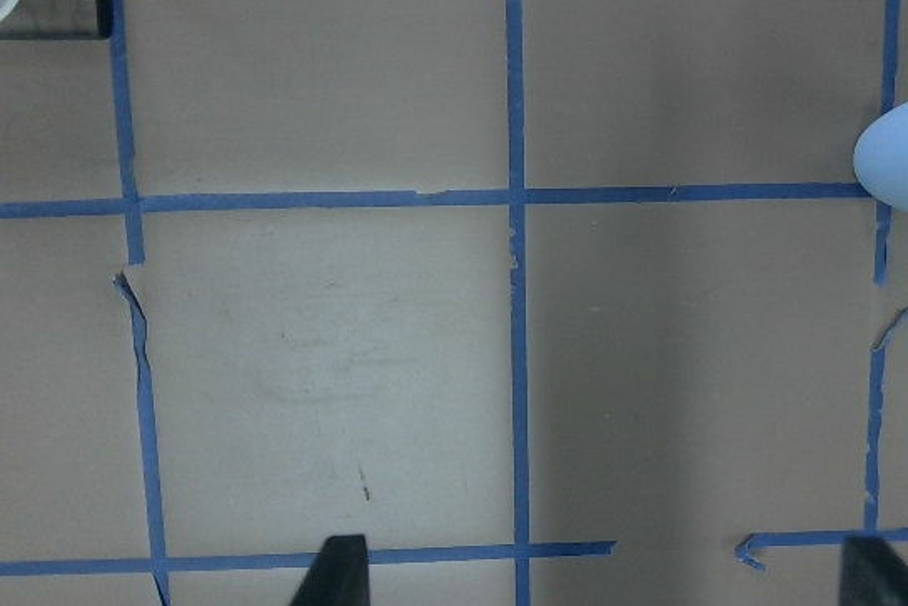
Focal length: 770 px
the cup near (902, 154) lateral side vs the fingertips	Right.
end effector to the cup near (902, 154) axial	28.1 cm.
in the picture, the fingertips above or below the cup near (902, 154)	Below.
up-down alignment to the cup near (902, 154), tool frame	Up by 9.4 cm.
